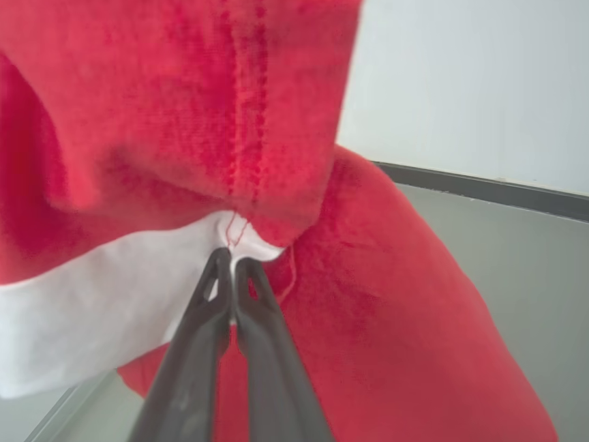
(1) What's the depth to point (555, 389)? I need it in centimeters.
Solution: Somewhere near 43.6cm.
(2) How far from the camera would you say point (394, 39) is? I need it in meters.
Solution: Close to 0.556m.
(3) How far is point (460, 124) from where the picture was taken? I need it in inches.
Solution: Roughly 23.4in.
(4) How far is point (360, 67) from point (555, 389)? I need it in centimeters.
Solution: Looks like 56.4cm.
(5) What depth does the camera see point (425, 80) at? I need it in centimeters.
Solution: Its depth is about 57.5cm.
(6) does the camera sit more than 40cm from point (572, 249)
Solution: Yes
